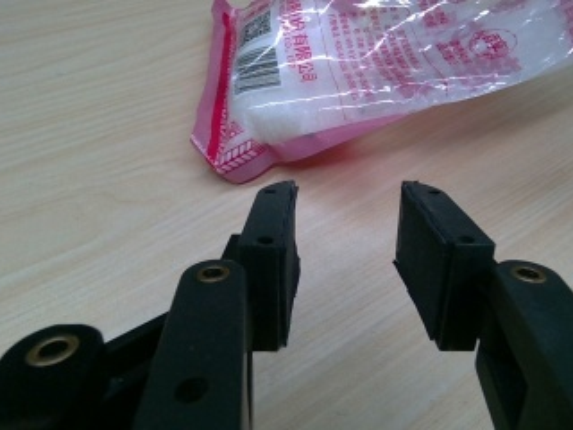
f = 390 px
Query: From this vantage point, how far off is the pouch @ (409, 61)?
Result: 17.4 centimetres
Query: Distance, pixel (498, 178) to the pouch @ (409, 61)?
Result: 7.4 centimetres
Query: I'm trying to figure out if pixel (167, 183) or pixel (559, 373) is closer to the camera. Which?
Result: pixel (559, 373)
